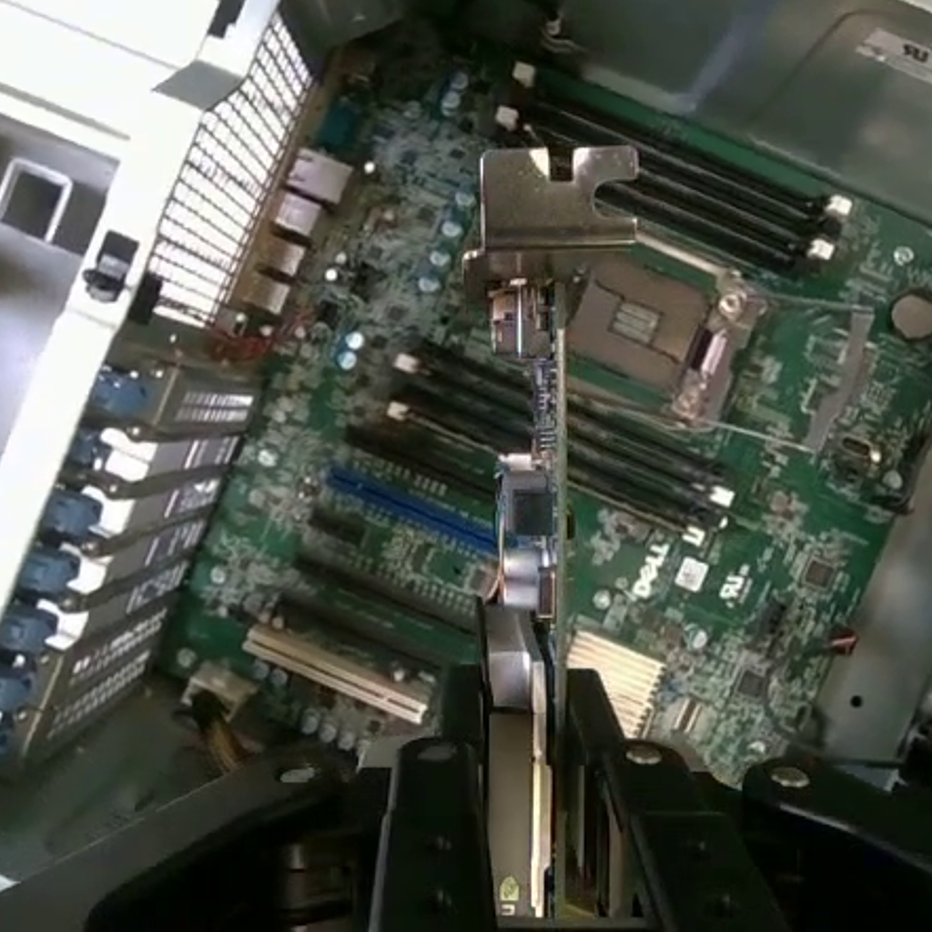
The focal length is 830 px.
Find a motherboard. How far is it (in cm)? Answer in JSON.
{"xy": [766, 359], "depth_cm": 36.8}
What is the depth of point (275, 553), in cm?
38.0
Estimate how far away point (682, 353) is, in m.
0.366
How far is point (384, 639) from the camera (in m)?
0.376
